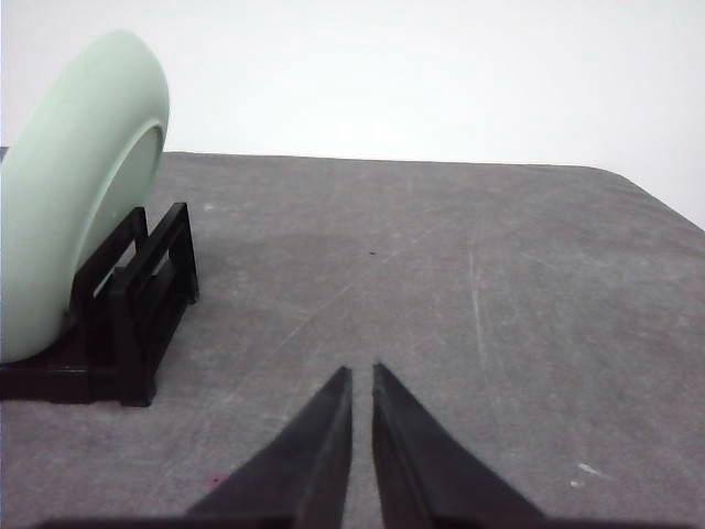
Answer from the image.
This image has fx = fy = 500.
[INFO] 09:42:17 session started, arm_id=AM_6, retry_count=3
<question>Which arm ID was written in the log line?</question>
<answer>The arm ID in the log line is AM_6.</answer>
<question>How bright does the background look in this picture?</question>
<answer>Very bright, almost plain white</answer>
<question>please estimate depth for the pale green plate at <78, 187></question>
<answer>21.9 cm</answer>
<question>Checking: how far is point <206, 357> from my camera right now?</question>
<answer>32.7 cm</answer>
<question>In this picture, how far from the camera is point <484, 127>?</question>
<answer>70.4 cm</answer>
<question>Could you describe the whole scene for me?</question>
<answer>A pale green, rounded dish-like object leans in a black rack at the left side of a worn, dark grey surface. The rest of the surface is mostly bare, with some scratches and small marks, and the background is plain white. The dark tips of a gripper reach in from the bottom edge.</answer>
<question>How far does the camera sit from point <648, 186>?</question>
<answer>75.4 cm</answer>
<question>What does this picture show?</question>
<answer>It shows a pale green, rounded object propped in a black rack on a scuffed grey surface, with dark gripper fingers at the bottom.</answer>
